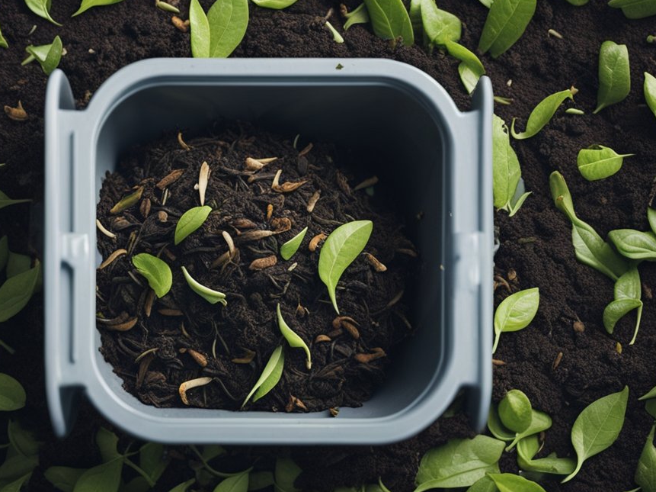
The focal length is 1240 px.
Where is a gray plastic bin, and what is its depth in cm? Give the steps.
Location: (315, 114)
Edges: (47, 210), (488, 248)
Apparent size = √((488 − 47)² + (248 − 210)²) = 443 px
True size ≈ 24.6 cm
Distance from the camera = focal length × true size ÷ apparent size = 1240 × 24.6 ÷ 443 = 68.9 cm
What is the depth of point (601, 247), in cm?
76.1
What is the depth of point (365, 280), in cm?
72.2
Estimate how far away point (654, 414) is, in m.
0.756
